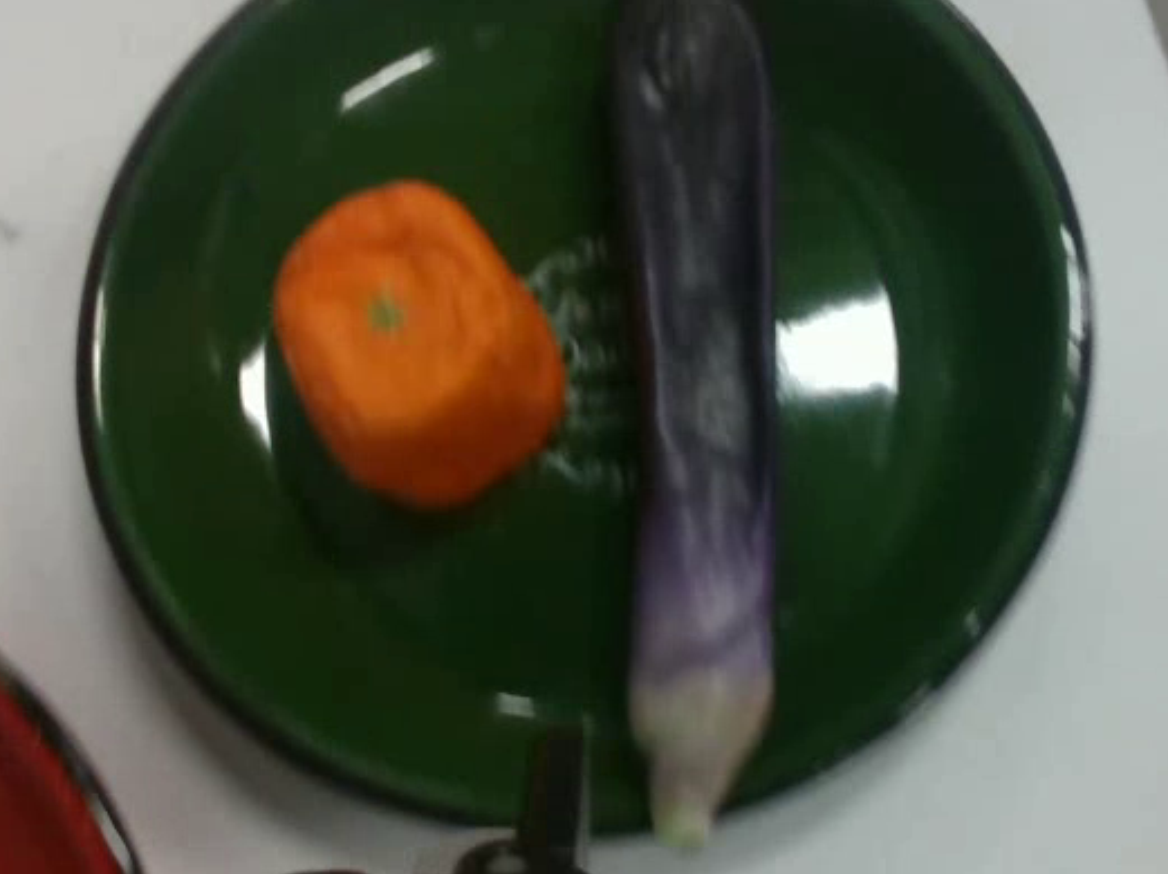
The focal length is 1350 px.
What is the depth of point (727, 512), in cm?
28.0
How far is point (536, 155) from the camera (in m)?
0.338
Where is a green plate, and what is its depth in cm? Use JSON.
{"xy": [924, 211], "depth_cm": 32.7}
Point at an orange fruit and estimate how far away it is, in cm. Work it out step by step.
Location: (413, 348)
Opposite edges: (322, 215), (504, 479)
Span in the image = √((504 - 322)² + (479 - 215)²) = 321 px
True span ≈ 6.9 cm
Depth = focal length · true span / span in the image = 1350 · 6.9 / 321 = 29.0 cm
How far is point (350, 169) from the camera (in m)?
0.334
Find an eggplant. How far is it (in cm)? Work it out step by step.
Location: (698, 391)
Opposite edges: (647, 415), (775, 414)
Span in the image = √((775 - 647)² + (415 - 414)²) = 128 px
True span ≈ 2.7 cm
Depth = focal length · true span / span in the image = 1350 · 2.7 / 128 = 28.5 cm
